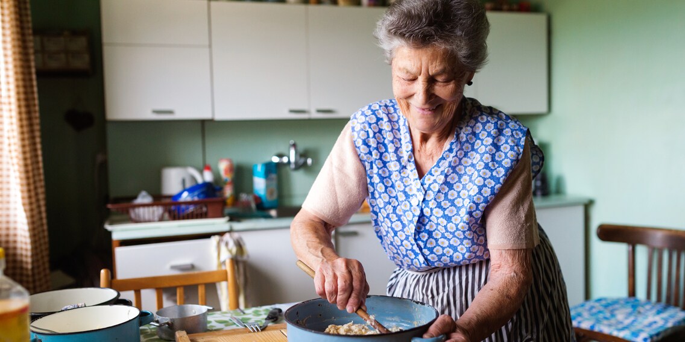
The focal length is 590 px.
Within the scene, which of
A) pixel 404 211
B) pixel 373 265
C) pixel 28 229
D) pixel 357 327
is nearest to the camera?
pixel 357 327

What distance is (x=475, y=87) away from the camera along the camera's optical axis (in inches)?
127

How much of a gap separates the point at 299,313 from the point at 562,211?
2380 mm

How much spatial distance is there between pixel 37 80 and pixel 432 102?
8.21ft

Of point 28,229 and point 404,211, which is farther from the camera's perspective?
point 28,229

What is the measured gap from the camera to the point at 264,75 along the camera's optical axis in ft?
9.46

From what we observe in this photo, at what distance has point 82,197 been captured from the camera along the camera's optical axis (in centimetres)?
310

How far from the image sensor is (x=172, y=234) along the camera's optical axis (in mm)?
2525

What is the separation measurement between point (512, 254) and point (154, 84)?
2.06 metres

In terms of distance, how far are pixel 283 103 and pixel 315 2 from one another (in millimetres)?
560

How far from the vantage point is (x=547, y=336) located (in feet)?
4.44

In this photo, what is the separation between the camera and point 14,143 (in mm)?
2305

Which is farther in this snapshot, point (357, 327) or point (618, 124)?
point (618, 124)

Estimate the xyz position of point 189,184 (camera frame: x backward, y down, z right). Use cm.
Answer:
(-301, 7, -78)

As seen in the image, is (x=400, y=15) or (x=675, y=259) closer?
(x=400, y=15)

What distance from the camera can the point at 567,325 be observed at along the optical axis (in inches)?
55.0

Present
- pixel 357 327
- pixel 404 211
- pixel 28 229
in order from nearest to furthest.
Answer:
pixel 357 327 < pixel 404 211 < pixel 28 229

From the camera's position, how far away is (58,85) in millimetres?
2998

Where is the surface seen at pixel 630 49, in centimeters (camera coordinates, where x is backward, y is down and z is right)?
(-278, -58, 136)

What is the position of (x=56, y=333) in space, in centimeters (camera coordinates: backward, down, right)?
(-95, 26, -46)

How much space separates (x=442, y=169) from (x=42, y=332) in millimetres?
794

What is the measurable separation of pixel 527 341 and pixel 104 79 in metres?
2.17

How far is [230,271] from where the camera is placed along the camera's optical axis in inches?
66.1
